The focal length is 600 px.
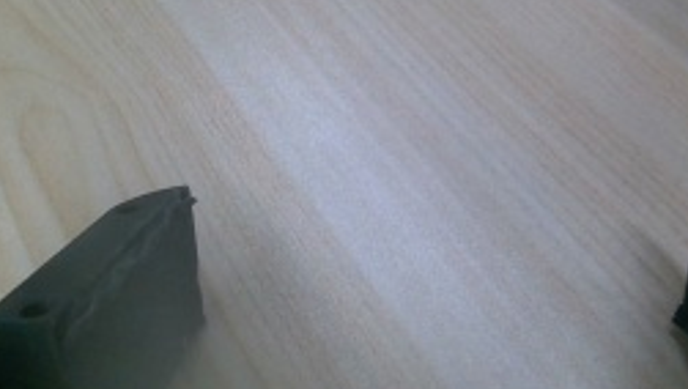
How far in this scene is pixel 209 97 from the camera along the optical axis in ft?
0.522

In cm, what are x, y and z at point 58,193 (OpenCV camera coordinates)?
(-6.9, 0.0, 14.9)

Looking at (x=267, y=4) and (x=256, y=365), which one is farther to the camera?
(x=267, y=4)

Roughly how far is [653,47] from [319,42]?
0.092 meters

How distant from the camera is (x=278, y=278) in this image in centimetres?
13.3

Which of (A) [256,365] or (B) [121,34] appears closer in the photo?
(A) [256,365]

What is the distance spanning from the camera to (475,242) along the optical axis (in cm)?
13.3

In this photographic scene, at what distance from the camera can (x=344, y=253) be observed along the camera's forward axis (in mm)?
134

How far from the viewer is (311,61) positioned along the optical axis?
0.162 m

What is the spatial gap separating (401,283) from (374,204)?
0.020 metres

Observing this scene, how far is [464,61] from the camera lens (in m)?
0.158

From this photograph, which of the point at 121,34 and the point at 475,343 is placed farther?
the point at 121,34

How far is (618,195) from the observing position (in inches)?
5.35

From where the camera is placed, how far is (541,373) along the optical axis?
11.8 cm

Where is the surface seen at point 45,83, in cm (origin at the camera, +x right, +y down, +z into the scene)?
(-8.1, -3.0, 16.6)

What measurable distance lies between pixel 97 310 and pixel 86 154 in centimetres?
9.4

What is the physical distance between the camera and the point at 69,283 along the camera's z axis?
70mm

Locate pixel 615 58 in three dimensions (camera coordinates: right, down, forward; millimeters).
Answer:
(74, -37, 156)

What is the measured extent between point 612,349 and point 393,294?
4.7cm
